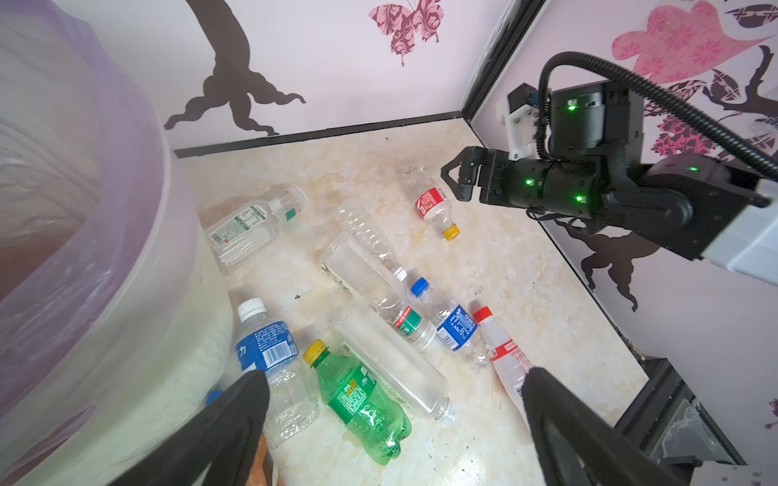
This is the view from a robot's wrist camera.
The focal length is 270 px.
### In the image, is the lilac bag at (105,211) up or down from the blue-labelled bottle at (270,349)?
up

### is the green bottle at (358,395) sitting to the right of the fingers?
no

### The green bottle at (358,395) is the destination. Which way should the lilac bag at (105,211) be pushed: left or right?
right

### Left or right: which lateral move takes the gripper away from the blue-labelled bottle at (270,349)?
right

